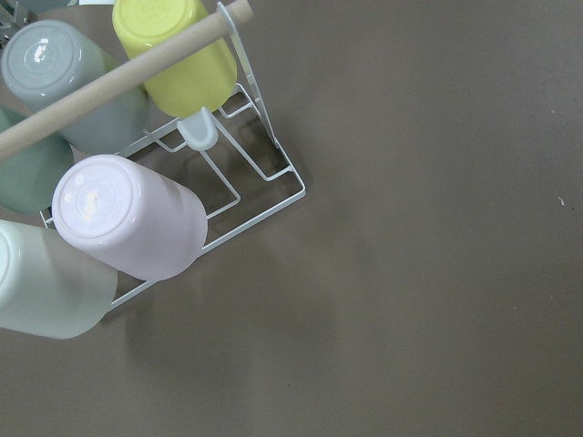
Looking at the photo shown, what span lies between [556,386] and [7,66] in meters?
0.457

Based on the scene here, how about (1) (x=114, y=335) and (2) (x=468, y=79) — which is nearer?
(1) (x=114, y=335)

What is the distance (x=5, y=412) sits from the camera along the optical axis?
372 millimetres

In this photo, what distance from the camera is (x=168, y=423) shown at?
358 mm

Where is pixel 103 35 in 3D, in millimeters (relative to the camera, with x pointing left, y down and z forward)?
(204, -201, 457)

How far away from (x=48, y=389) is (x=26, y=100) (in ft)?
0.837

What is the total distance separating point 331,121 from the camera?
1.346 ft

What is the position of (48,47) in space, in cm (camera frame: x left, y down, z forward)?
(15.2, -10.8, 26.3)

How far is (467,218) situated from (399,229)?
6.1 cm

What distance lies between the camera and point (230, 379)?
36.2cm

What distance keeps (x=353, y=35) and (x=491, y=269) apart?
263mm

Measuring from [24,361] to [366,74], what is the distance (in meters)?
0.420

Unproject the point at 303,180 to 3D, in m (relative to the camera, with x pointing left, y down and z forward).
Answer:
(-0.011, -0.038, 0.398)

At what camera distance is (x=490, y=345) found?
1.146 ft

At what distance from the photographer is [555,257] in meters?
0.361

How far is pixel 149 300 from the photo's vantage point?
1.262 feet

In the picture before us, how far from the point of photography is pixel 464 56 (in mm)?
414

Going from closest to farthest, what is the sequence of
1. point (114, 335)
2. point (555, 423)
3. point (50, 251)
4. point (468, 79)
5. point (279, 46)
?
point (50, 251)
point (555, 423)
point (114, 335)
point (468, 79)
point (279, 46)

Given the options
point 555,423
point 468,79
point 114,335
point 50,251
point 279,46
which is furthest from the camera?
point 279,46

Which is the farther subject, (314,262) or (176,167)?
(176,167)

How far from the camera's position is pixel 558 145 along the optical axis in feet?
1.260

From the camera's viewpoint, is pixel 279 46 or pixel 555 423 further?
pixel 279 46

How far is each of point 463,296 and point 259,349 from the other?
180 millimetres
